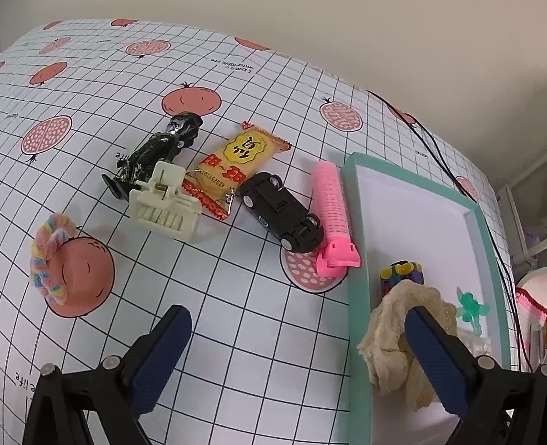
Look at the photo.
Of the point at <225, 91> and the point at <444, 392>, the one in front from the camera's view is the point at <444, 392>.
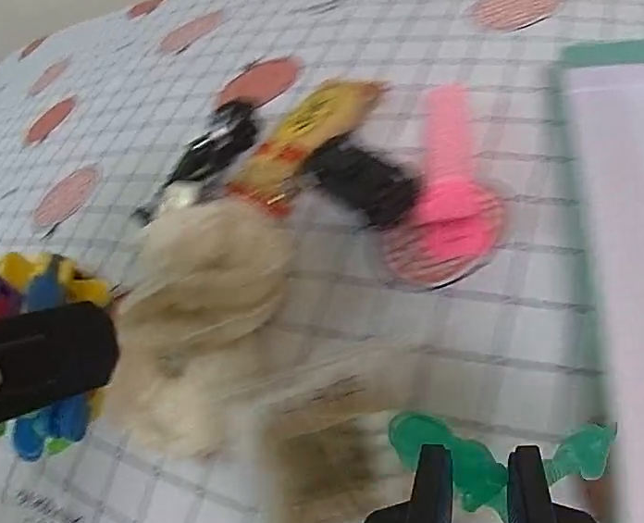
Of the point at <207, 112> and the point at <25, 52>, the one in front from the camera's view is the point at <207, 112>.
